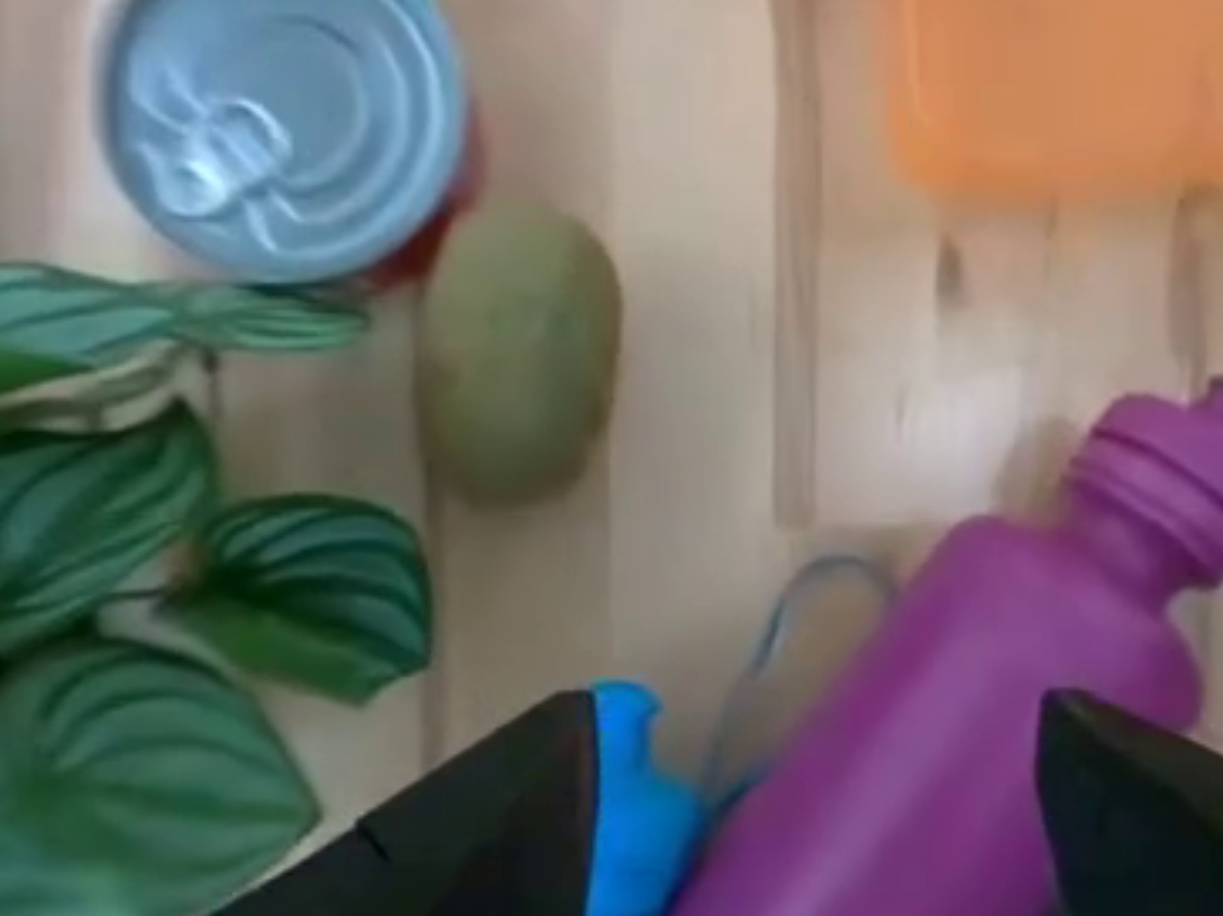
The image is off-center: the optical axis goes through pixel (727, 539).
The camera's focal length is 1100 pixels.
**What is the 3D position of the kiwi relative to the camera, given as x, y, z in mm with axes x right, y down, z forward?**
-48, -43, 248

